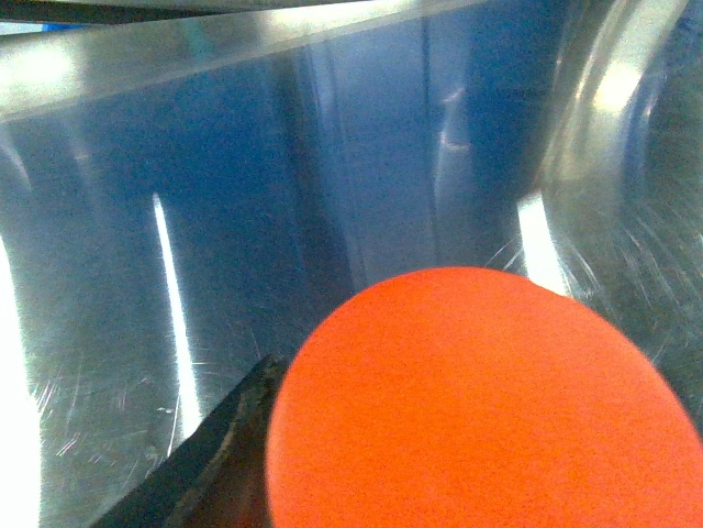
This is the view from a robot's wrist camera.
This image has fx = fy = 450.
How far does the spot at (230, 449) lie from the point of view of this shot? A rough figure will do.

Around 7 centimetres

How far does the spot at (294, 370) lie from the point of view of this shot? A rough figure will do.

Around 7 centimetres

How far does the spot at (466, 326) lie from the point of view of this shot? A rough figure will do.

Around 6 centimetres

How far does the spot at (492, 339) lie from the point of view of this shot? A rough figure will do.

Around 6 centimetres

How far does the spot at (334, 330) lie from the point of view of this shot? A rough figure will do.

Around 7 centimetres

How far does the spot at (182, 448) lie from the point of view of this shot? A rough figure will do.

Around 7 centimetres

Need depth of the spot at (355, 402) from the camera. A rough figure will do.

Around 6 centimetres

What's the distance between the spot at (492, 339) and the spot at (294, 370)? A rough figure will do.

Around 3 centimetres

